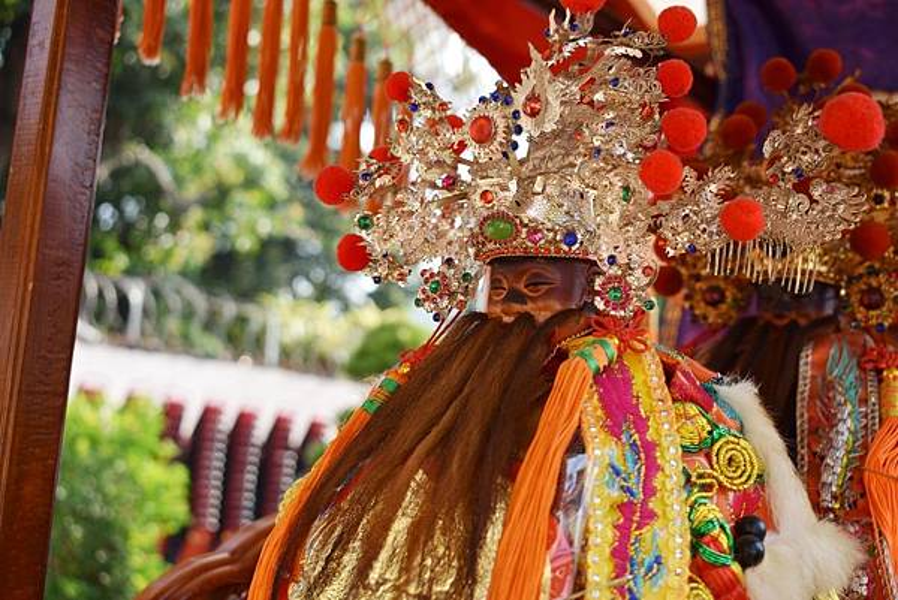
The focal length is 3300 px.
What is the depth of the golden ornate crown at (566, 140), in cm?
175.5
